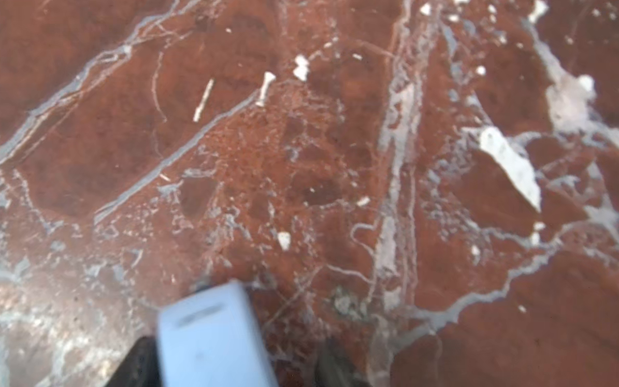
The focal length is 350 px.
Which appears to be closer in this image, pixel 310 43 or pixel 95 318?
pixel 95 318

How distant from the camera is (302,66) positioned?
12.1cm

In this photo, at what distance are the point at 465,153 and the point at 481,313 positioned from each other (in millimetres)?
46

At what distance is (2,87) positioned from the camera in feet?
0.32

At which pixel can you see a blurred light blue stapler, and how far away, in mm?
(221, 379), 71 mm

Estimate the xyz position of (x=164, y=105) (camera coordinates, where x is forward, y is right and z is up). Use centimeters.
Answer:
(10.8, -4.9, 2.7)

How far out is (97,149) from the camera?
0.332 feet

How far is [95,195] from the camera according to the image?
3.89 inches

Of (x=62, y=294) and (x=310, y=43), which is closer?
(x=62, y=294)

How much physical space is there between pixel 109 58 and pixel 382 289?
0.371 feet

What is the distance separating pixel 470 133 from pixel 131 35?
0.396ft

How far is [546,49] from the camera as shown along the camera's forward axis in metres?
0.14

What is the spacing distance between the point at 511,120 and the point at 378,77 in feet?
0.15

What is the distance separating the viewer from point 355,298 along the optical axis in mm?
112

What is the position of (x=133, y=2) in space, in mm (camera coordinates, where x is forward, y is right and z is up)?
(111, -64, 65)

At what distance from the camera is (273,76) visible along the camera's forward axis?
11.8 cm

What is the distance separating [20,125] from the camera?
9.6 cm

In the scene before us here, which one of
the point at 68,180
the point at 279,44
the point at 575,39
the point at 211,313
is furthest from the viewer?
the point at 575,39
